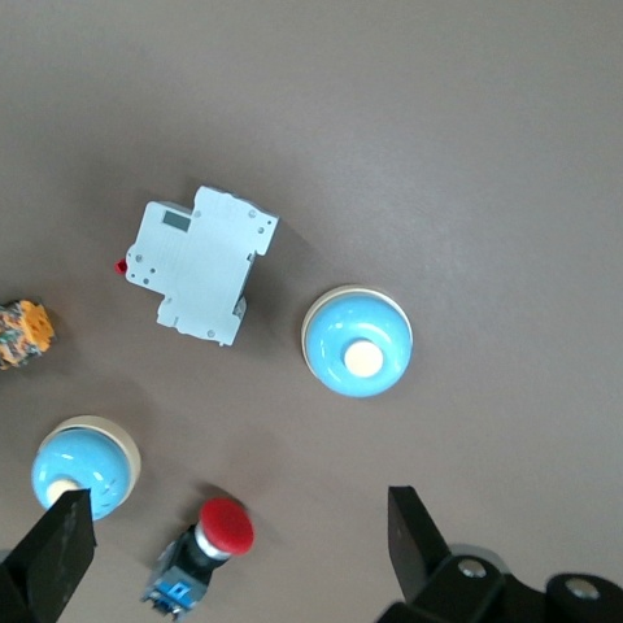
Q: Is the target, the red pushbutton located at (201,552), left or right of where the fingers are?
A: left
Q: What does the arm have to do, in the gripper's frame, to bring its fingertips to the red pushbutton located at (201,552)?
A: 0.031 meters left, then 0.099 meters down, then 0.126 meters forward
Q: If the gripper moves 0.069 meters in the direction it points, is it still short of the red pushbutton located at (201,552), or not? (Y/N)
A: Y
